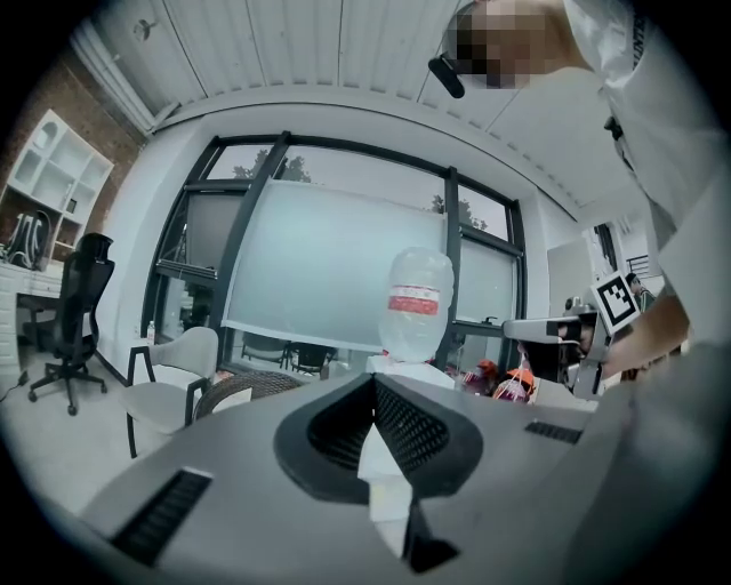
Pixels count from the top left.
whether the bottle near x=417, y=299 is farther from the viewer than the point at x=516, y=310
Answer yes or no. no
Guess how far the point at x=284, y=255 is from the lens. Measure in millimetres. Its depth is about 1179 mm.
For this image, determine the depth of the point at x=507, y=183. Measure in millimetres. I'd estimate 1364 mm.
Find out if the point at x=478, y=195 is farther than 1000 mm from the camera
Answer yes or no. yes
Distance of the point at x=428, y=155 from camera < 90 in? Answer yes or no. yes
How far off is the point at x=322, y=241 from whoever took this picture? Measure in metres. 1.233 m, roughly.
